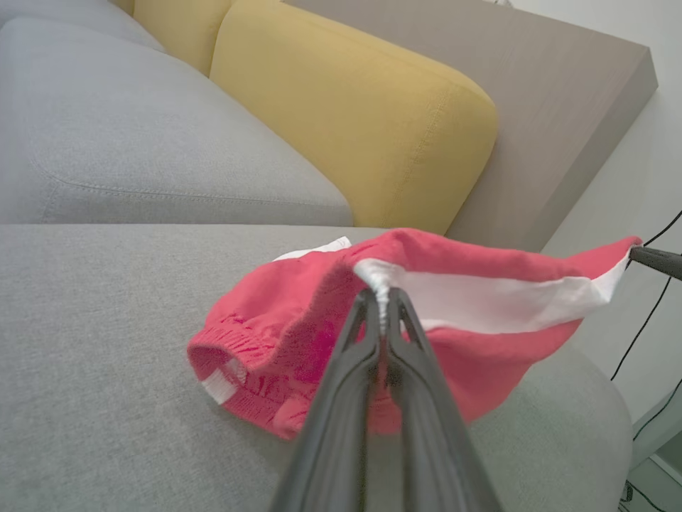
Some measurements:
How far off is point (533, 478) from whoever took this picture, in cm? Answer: 26.6
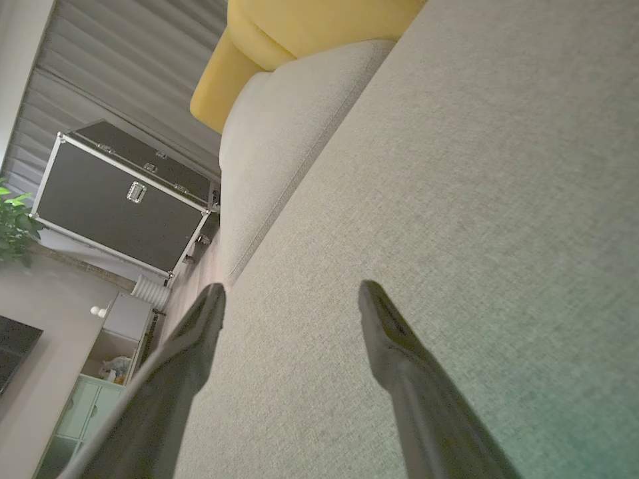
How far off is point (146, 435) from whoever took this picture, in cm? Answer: 5.5
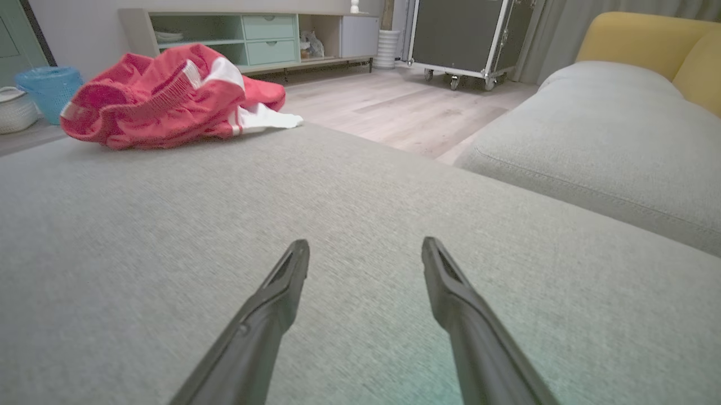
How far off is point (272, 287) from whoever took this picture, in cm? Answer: 8.5
